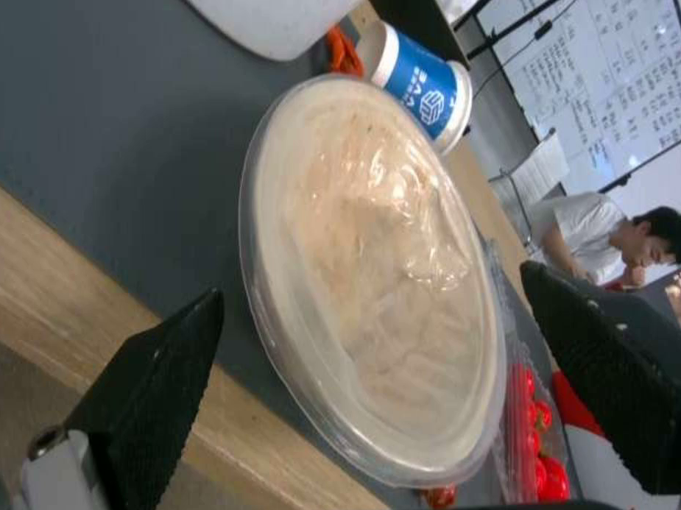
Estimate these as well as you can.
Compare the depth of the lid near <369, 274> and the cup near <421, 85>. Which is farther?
The cup

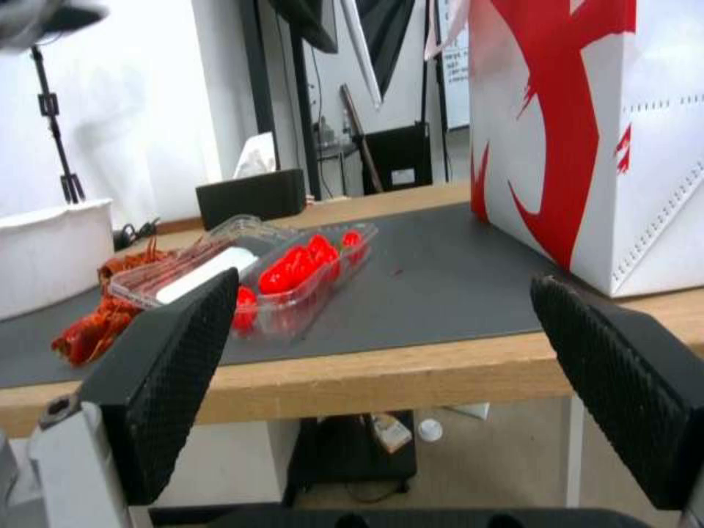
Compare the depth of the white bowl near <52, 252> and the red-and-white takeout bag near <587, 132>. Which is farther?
The white bowl

